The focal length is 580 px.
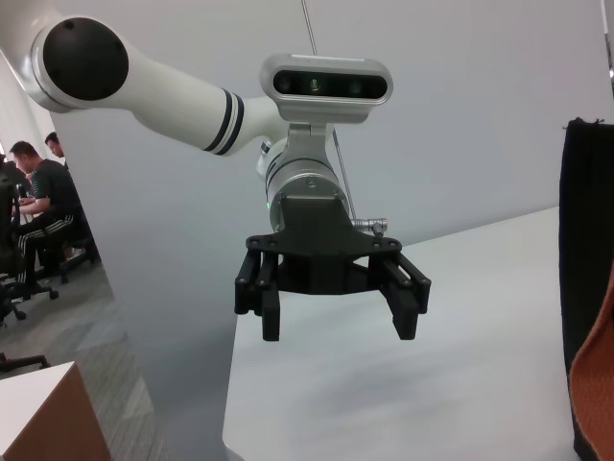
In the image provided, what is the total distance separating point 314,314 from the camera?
0.68 m

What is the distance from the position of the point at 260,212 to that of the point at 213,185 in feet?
0.26

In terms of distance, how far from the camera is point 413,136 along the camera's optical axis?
85.2cm

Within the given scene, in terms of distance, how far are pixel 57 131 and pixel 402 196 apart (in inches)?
19.78

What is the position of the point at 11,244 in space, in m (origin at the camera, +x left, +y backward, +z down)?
(1.838, -3.578, 0.076)

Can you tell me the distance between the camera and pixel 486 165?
868 millimetres

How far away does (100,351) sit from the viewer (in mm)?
2668

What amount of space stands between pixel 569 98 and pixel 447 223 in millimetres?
247

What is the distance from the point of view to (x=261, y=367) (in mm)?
573

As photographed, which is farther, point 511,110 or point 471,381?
point 511,110

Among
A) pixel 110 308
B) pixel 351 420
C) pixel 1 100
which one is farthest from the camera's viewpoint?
pixel 1 100

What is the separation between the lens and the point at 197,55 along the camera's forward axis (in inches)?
31.80

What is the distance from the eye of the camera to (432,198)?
87.6 centimetres

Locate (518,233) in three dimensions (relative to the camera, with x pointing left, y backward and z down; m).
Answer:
(-0.279, -0.794, 0.003)

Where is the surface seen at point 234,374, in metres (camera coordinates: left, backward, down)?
(0.078, -0.573, 0.140)

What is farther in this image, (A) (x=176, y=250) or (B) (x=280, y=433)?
(A) (x=176, y=250)

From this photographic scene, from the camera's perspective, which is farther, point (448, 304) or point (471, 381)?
point (448, 304)

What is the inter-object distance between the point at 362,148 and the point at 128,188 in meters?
0.34

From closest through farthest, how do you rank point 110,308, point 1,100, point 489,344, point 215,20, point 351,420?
point 351,420 → point 489,344 → point 215,20 → point 110,308 → point 1,100

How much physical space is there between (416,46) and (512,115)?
17.4 cm

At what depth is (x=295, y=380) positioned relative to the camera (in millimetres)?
528

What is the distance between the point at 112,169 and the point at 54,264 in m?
3.68

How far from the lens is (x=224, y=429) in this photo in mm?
476
